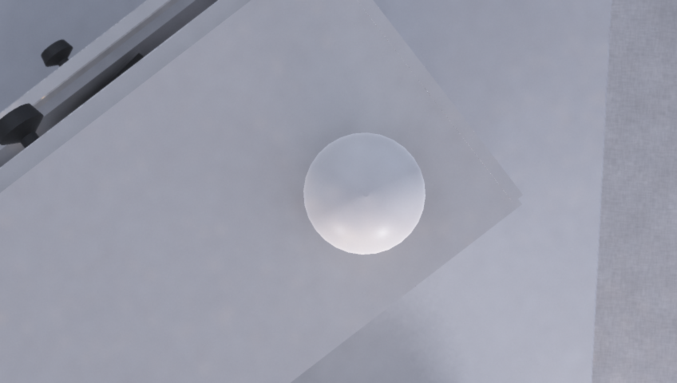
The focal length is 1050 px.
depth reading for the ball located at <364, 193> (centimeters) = 46
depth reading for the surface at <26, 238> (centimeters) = 52
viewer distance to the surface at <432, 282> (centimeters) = 94
